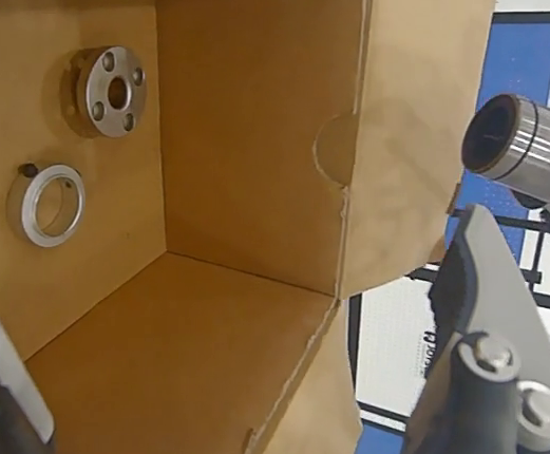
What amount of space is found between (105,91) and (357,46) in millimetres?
144

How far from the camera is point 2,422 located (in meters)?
0.073

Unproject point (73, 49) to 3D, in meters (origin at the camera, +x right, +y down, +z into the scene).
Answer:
(-0.109, -0.096, 0.257)

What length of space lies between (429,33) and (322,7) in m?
0.075

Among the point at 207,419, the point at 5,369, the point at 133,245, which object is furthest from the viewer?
the point at 133,245

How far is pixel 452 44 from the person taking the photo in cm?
33.1

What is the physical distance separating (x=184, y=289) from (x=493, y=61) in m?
2.946

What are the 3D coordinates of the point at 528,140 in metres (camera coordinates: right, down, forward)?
(0.141, -0.048, 0.293)

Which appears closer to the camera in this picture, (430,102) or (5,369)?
(5,369)

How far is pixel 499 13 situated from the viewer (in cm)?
272.4

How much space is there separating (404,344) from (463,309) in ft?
12.288

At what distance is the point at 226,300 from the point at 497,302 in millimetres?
264

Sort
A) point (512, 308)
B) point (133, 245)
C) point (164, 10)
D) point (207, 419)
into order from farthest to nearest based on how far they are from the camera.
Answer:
point (133, 245), point (164, 10), point (207, 419), point (512, 308)

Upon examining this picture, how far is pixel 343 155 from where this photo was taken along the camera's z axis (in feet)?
1.040

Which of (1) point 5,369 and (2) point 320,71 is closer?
(1) point 5,369

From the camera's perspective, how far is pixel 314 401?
32.2 centimetres

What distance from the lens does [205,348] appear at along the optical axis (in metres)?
0.313

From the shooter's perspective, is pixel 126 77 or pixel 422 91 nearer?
pixel 126 77

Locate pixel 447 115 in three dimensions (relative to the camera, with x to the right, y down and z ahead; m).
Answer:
(0.118, -0.077, 0.356)

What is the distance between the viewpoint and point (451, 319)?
110 mm

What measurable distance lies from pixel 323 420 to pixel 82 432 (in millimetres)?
157

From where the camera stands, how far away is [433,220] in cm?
40.1

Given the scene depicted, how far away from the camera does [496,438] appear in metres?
0.076
